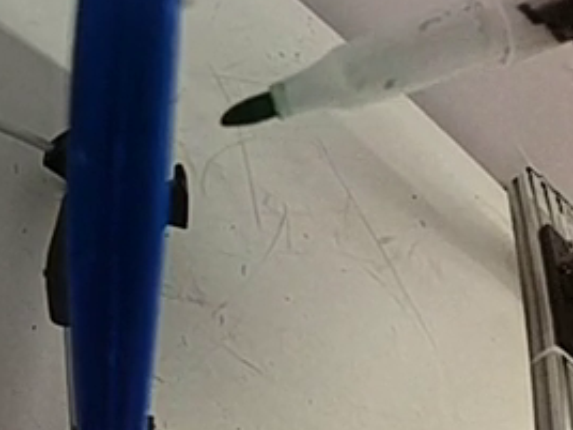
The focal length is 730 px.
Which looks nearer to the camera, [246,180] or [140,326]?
[140,326]

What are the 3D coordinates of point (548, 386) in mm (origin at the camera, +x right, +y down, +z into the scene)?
(207, 136, 542)

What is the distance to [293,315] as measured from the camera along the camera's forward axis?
388mm

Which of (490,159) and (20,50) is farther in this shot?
(490,159)

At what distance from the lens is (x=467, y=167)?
29.57 inches

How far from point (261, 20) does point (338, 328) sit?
324 mm

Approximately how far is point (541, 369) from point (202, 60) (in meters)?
0.36

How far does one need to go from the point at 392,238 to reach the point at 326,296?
4.70 inches

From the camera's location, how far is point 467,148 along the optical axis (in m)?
0.82

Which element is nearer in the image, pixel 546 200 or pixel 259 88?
pixel 259 88

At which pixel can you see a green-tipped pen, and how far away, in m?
(413, 58), 0.087 m

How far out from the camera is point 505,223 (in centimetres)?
72.2

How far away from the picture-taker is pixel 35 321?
0.886ft

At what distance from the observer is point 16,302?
26.8cm

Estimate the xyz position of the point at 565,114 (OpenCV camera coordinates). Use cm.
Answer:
(31.6, -10.0, 77.9)

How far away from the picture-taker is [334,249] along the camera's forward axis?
45.8 cm

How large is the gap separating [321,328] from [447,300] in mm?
160

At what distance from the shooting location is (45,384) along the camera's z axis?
256 millimetres
